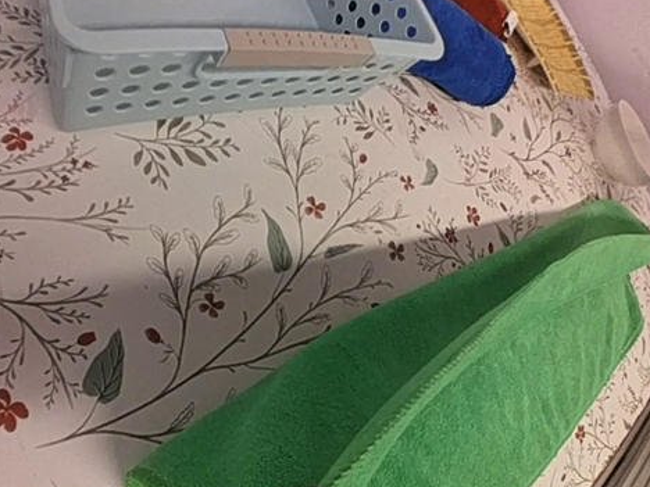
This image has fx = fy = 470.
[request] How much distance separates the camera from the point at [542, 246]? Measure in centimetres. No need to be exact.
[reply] 38 cm
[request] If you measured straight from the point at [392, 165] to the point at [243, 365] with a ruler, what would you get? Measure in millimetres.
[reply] 174 mm
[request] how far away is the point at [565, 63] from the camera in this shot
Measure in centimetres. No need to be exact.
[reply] 55 cm
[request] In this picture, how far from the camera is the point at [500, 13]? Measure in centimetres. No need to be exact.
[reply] 39 cm
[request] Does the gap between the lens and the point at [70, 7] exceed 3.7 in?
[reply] yes
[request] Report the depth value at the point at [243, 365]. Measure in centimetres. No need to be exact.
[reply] 22 cm
